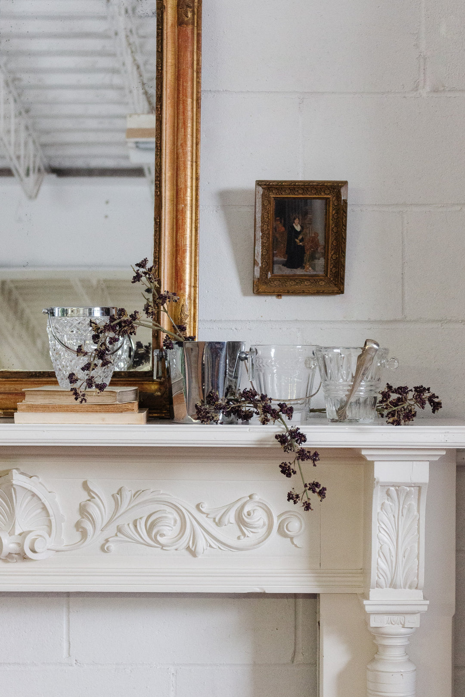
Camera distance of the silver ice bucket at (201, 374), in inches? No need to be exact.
50
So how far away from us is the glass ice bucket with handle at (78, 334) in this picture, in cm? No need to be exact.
130
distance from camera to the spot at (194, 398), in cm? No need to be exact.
128
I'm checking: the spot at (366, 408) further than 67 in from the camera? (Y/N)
N
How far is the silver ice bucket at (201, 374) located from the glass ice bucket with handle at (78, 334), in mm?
214
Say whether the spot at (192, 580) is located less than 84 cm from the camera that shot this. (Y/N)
N
